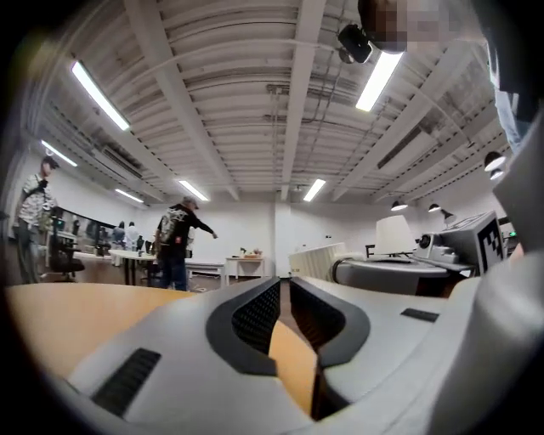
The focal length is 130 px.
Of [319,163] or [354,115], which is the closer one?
[354,115]

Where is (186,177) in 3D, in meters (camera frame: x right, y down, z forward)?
(-2.783, -1.070, 3.212)

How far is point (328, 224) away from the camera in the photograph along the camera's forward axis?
4.151 metres

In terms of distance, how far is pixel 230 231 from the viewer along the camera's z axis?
12.912ft

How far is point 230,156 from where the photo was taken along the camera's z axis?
2.592 meters

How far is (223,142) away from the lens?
217.1 centimetres

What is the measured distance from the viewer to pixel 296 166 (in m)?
3.011

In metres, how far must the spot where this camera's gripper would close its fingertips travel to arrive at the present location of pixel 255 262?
3.926

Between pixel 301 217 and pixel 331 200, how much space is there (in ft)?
4.268

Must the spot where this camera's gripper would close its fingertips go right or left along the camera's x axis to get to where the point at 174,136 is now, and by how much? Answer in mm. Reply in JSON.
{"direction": "left", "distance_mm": 2030}

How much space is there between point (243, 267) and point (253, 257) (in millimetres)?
734

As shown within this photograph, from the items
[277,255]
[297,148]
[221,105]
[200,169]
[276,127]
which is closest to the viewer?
[221,105]

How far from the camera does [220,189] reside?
4103mm

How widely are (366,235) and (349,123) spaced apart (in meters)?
3.862

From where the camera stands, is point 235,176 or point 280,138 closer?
point 280,138

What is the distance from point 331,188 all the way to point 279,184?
1.742 meters

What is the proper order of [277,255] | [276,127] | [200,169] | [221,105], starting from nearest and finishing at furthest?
[221,105], [276,127], [200,169], [277,255]

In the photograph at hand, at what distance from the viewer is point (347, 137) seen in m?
2.048

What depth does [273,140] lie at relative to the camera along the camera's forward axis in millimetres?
2201

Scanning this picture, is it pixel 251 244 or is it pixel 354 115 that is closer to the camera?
pixel 354 115

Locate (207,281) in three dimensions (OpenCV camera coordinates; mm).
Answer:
(-1963, 1814, 2939)

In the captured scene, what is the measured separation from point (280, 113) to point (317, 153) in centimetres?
119.6

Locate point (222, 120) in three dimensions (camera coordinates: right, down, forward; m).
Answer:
(-0.954, -1.528, 1.703)

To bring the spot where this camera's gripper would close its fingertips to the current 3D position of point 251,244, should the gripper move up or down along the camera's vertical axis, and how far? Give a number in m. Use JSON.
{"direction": "down", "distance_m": 0.892}

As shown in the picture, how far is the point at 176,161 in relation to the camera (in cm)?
247.5

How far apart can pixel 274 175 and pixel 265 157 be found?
0.684 meters

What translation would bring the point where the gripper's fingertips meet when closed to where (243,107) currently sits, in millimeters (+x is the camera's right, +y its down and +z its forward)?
(-564, -1634, 1426)
